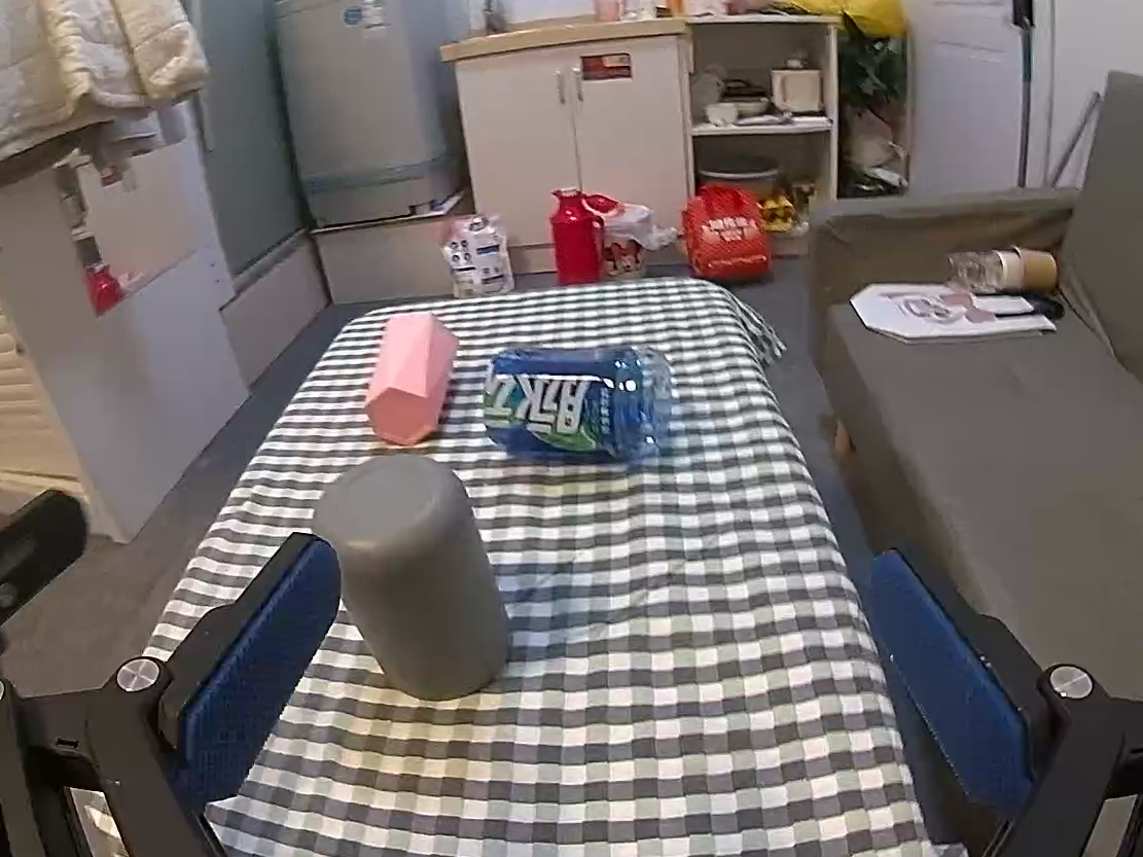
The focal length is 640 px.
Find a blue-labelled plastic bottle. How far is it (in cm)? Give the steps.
Position in the image: (548, 402)
Edge pixels: (484, 404), (670, 404)
Span in the image = 670 − 484 = 186 px
Physical span ≈ 11.7 cm
Depth = focal length × physical span ÷ span in the image = 640 × 11.7 ÷ 186 = 40.3 cm
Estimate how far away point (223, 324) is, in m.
1.49
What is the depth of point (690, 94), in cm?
194.7
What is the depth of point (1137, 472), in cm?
57.4
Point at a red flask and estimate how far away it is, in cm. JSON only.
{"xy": [577, 230], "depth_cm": 167.6}
